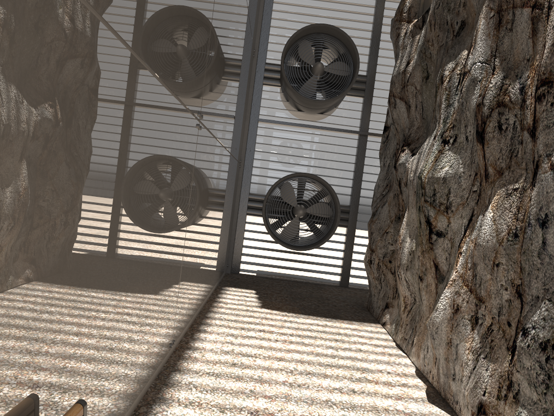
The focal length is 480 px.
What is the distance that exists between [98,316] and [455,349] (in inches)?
136

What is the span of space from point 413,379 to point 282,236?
16.9 ft

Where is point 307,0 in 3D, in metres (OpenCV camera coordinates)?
(0.72, -4.83, 11.29)

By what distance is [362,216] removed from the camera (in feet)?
37.4

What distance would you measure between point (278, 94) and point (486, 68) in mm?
6846

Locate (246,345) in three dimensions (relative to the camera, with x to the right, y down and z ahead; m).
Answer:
(-0.37, 1.69, 5.93)

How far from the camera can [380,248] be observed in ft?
26.9

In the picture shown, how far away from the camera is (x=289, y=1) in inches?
444

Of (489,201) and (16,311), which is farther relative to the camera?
(489,201)

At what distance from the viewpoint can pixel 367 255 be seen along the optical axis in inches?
337

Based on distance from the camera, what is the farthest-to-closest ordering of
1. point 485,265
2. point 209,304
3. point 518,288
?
point 209,304, point 485,265, point 518,288

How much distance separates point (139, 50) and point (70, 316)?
1513 millimetres

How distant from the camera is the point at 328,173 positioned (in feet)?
37.3

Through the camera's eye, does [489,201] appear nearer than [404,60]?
Yes

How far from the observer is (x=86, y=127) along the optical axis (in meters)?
2.16

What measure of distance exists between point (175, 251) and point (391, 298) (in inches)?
177

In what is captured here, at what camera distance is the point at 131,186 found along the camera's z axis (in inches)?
116

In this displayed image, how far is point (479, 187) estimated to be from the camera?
4895 mm

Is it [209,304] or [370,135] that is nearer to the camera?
[209,304]

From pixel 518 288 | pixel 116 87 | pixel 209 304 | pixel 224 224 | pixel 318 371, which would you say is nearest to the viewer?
pixel 116 87

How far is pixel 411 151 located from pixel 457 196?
2.28 m

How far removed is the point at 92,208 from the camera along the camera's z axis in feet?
7.77

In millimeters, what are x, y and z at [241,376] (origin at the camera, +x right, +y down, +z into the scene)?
(-362, 1705, 4894)
